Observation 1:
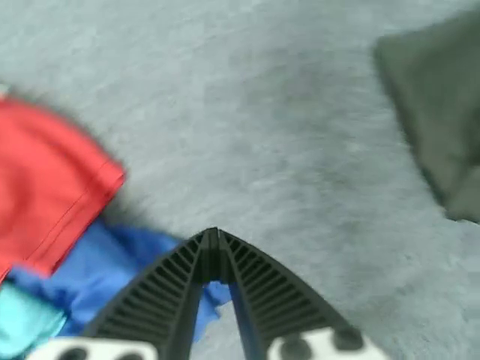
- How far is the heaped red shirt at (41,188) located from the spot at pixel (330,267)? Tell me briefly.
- ~23.5 cm
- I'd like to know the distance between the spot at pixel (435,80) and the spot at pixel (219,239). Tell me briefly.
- It's about 24.4 cm.
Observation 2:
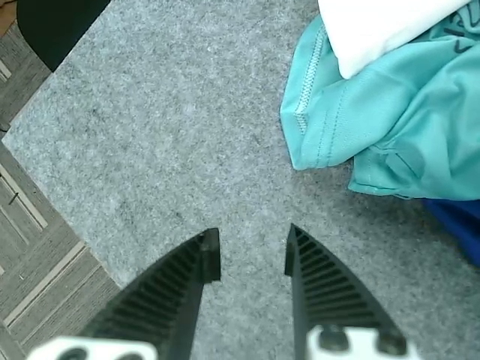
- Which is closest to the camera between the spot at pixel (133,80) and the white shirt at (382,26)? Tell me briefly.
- The closer one is the white shirt at (382,26).
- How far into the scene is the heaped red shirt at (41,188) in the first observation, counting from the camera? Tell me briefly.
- Looks like 25.9 cm.
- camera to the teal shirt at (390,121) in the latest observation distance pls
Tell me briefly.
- Looks like 18.5 cm.
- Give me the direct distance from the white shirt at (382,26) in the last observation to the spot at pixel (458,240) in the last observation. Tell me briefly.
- It comes to 13.8 cm.
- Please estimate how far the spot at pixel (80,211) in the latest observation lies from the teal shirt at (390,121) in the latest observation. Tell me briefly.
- ~23.9 cm
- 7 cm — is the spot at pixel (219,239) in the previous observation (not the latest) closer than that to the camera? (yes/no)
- no
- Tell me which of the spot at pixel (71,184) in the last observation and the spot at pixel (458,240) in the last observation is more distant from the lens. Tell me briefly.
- Looks like the spot at pixel (71,184) in the last observation.
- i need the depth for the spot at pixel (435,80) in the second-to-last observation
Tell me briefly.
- Around 27.2 cm.
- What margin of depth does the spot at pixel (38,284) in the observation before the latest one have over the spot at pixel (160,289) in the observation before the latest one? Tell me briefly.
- That's about 15.4 cm.
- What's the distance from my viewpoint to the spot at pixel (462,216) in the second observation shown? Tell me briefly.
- The spot at pixel (462,216) in the second observation shown sits about 20.0 cm away.
